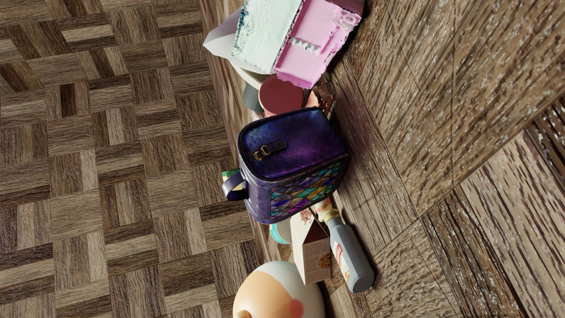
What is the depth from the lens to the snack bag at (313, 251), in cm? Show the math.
Edges: (305, 209), (316, 282)
Real span across the line of sight ≈ 18.4 cm
Apparent span = sqrt((316 - 305)^2 + (282 - 209)^2) = 74 px
Focal length ≈ 410 px
Depth = focal length * real span / apparent span = 410 * 18.4 / 74 = 101.9 cm
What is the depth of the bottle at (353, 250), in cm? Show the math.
Edges: (331, 218), (365, 289)
Real span across the line of sight ≈ 15.2 cm
Apparent span = sqrt((365 - 331)^2 + (289 - 218)^2) = 79 px
Depth = focal length * real span / apparent span = 410 * 15.2 / 79 = 78.9 cm
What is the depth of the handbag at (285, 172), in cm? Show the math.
Edges: (223, 194), (338, 135)
Real span across the line of sight ≈ 24.1 cm
Apparent span = sqrt((338 - 223)^2 + (194 - 135)^2) = 129 px
Depth = focal length * real span / apparent span = 410 * 24.1 / 129 = 76.6 cm
